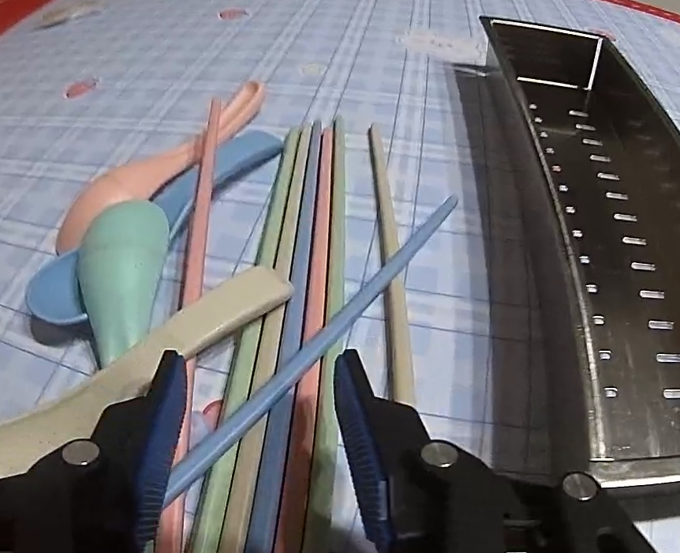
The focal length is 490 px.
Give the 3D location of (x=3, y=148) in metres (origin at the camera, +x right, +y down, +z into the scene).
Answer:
(-0.220, -0.082, 0.257)

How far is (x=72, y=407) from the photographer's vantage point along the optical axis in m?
0.131

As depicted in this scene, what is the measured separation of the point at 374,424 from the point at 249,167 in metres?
0.170

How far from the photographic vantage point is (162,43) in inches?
13.77

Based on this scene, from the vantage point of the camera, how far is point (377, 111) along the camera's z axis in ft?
0.887

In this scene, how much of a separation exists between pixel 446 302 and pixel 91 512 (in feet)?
0.482

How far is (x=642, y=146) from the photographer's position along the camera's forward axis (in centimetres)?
22.7

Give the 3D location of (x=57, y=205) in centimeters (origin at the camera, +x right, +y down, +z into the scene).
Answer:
(-14.5, -3.6, 21.9)

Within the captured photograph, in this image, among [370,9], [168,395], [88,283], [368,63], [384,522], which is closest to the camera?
[384,522]

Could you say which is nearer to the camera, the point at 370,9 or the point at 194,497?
the point at 194,497

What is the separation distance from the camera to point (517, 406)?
155mm

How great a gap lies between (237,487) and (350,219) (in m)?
0.122

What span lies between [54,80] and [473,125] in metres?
0.318

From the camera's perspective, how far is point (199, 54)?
1.076 feet

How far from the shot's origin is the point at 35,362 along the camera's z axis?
161 mm

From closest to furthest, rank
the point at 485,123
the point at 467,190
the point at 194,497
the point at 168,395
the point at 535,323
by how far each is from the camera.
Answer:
1. the point at 168,395
2. the point at 194,497
3. the point at 535,323
4. the point at 467,190
5. the point at 485,123

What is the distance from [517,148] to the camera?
0.224m

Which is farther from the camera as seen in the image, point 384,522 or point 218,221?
point 218,221

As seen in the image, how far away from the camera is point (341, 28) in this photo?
354 mm

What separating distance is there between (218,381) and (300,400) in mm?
30

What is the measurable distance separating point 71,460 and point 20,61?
0.451 metres

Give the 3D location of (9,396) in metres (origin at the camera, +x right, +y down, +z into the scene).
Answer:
(-0.123, 0.049, 0.149)

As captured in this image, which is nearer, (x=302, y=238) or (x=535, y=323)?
(x=535, y=323)
